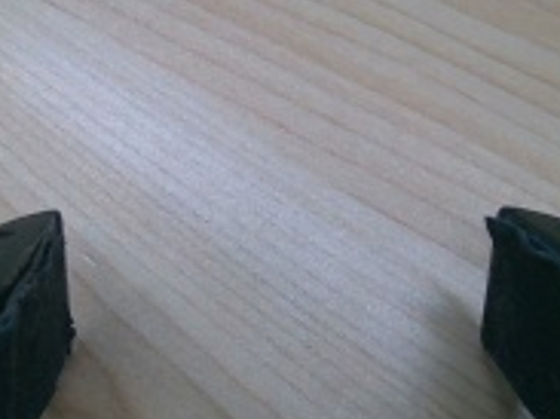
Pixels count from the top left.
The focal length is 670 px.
(1) What distance is point (194,154) from the camera at? A rough figure will do.
Solution: 12 cm.
(2) Now find how far point (426,264) is from point (102,331). A rough figure will do.
Solution: 5 cm.
(3) If I drew a straight line from point (130,295) to point (371,188), how long would it be? A rough figure will do.
Solution: 5 cm.
